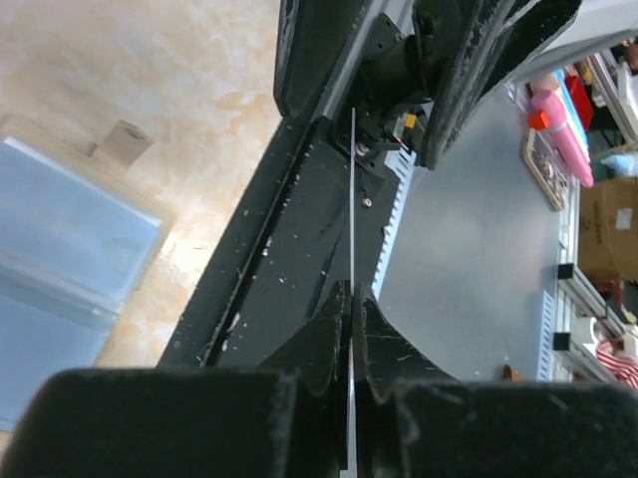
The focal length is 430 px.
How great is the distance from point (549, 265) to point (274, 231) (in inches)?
21.10

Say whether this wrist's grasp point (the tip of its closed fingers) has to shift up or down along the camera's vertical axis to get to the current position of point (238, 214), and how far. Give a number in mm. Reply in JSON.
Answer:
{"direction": "up", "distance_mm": 38}

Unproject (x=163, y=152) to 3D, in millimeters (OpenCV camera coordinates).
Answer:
(-105, -59, 302)

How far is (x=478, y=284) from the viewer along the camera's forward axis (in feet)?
1.74

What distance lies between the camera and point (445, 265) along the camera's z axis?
1.609 feet

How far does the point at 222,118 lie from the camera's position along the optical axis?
33.6 centimetres

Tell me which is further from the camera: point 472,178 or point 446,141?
point 472,178

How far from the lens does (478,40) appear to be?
10.1cm

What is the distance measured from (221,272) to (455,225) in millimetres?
312

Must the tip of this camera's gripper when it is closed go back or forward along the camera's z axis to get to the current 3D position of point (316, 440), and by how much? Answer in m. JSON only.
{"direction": "back", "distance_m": 0.099}

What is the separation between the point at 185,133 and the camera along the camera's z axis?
31.4 cm

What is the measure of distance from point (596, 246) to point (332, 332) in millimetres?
3212

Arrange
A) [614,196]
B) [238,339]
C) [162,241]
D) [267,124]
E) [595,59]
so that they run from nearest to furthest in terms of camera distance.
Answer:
1. [162,241]
2. [238,339]
3. [267,124]
4. [595,59]
5. [614,196]

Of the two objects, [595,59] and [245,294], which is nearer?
[245,294]

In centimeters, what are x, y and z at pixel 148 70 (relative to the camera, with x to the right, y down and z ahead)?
(-11.7, -11.6, 30.4)

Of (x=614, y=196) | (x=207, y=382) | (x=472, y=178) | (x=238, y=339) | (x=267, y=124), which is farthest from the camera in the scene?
(x=614, y=196)

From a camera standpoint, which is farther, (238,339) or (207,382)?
(238,339)

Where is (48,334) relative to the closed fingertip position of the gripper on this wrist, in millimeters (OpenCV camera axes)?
(-154, 31, 88)

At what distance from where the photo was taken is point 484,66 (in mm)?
111

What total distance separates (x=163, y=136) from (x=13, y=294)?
13.3cm

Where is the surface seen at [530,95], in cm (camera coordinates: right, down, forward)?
(38.3, -26.1, 75.0)

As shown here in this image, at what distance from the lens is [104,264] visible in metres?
0.26

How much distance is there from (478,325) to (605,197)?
9.423 ft

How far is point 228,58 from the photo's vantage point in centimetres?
34.9

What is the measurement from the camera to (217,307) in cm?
31.1

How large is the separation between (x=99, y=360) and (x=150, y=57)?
203 mm

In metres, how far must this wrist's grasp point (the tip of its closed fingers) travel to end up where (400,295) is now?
0.29
